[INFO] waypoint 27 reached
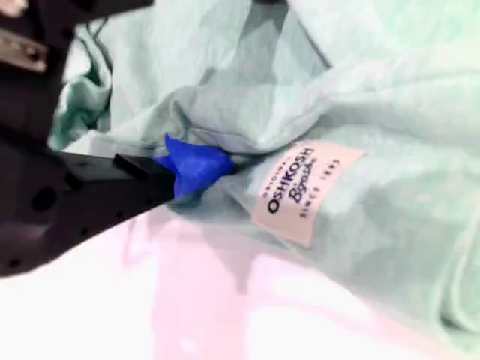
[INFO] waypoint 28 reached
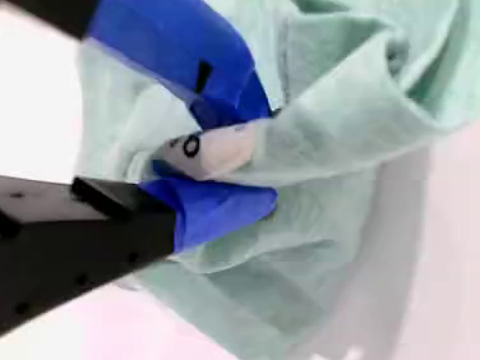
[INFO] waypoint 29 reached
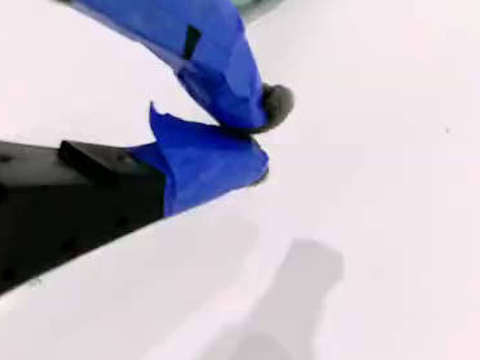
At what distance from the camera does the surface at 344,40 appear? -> 19.3 cm
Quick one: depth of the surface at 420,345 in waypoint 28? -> 12.8 cm
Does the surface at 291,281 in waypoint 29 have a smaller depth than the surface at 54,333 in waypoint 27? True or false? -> True
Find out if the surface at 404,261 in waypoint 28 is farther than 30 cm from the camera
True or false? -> False
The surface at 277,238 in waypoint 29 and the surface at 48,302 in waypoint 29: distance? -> 8.7 cm
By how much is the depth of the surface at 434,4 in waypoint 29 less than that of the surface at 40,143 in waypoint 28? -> 12.5 cm
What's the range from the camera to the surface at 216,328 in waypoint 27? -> 10.9 cm
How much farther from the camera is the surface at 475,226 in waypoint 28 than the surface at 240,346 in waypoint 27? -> 2.4 cm
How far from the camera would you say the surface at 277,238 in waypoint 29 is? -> 15.1 cm
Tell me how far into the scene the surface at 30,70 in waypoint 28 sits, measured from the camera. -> 33.5 cm
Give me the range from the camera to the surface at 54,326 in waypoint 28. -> 24.8 cm
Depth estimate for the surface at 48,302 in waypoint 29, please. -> 18.2 cm
